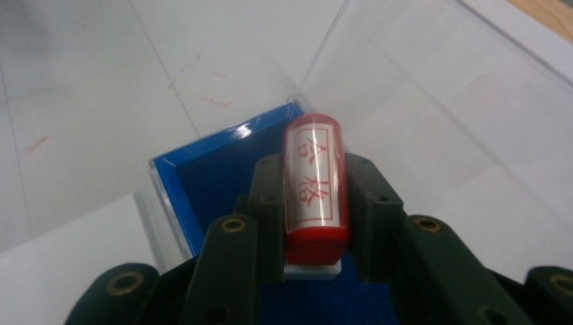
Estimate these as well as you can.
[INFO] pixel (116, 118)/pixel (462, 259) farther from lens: Pixel (116, 118).
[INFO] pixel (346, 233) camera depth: 3 inches.
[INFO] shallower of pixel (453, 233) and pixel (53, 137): Pixel (453, 233).
